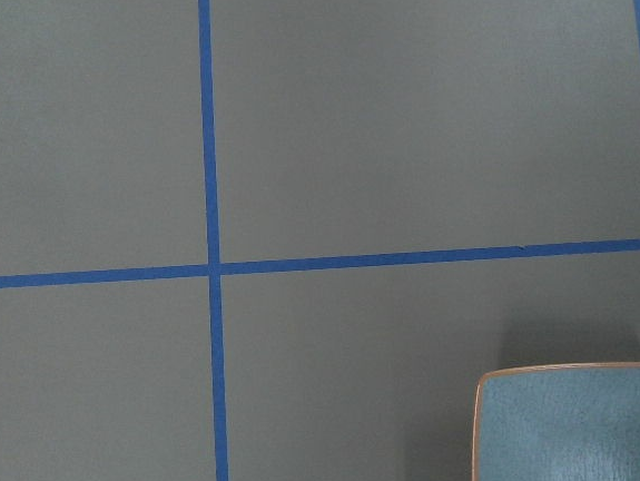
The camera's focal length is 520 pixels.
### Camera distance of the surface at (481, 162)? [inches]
18.2

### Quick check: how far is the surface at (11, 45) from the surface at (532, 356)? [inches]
21.1

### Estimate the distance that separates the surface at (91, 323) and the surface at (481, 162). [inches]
14.4

